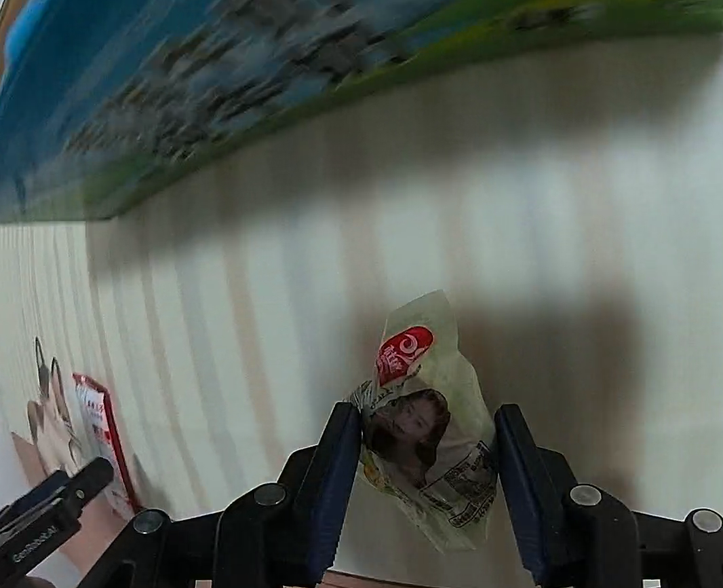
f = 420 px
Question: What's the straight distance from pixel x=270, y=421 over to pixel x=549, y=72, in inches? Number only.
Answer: 7

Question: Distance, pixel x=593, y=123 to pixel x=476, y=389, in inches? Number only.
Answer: 3

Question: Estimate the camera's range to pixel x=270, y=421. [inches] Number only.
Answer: 7

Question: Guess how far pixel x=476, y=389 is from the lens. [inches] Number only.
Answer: 4

